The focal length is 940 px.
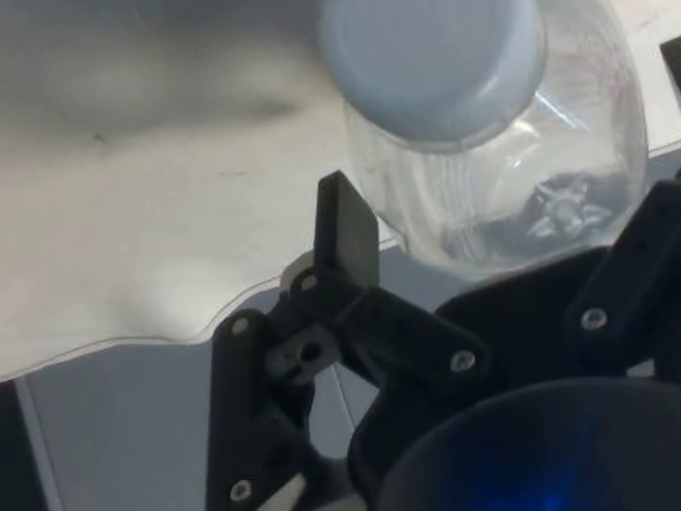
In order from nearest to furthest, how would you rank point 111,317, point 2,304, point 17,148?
1. point 17,148
2. point 2,304
3. point 111,317

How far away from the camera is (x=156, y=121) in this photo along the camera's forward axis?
23.4 cm

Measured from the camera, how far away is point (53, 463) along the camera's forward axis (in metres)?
1.229

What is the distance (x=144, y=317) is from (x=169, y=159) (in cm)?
25.9

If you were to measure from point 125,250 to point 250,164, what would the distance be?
0.086m

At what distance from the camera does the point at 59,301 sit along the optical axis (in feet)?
1.367

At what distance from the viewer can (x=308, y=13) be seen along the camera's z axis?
197 millimetres

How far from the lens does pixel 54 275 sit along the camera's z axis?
1.193ft

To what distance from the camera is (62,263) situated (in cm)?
34.9

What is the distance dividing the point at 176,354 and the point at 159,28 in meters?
1.058

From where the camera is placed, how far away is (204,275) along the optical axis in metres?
0.462

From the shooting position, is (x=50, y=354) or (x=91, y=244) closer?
(x=91, y=244)

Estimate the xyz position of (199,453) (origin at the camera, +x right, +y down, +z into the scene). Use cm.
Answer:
(-17.5, 24.7, 118.8)

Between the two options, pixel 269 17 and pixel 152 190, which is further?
pixel 152 190

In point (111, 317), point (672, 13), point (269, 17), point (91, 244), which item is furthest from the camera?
point (111, 317)

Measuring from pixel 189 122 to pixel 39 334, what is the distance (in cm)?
27.9

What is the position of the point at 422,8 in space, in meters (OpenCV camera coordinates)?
(0.013, -0.040, 0.153)

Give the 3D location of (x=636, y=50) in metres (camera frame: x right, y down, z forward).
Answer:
(0.098, -0.068, 0.308)

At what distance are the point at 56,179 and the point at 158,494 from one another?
1.002m

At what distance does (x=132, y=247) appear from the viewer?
0.361 metres

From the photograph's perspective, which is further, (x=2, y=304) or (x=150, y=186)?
(x=2, y=304)

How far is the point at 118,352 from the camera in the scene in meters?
1.232

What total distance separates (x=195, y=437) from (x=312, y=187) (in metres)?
0.890
